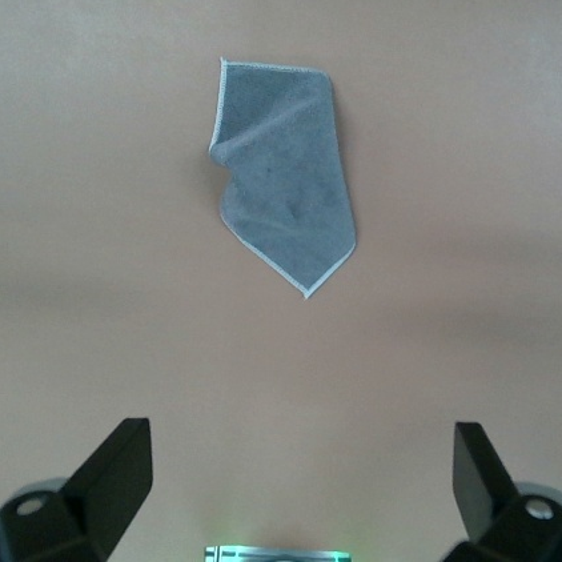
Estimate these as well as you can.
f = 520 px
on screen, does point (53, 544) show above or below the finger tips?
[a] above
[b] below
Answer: b
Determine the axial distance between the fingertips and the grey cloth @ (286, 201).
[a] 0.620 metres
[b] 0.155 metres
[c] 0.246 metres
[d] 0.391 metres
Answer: d
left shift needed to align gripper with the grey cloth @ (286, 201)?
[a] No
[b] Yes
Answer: b
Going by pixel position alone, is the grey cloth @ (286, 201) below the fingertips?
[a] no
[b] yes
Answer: a
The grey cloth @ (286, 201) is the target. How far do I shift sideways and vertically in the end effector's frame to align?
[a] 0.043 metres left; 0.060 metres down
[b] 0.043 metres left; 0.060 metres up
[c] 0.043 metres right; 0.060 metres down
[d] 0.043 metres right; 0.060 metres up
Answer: b
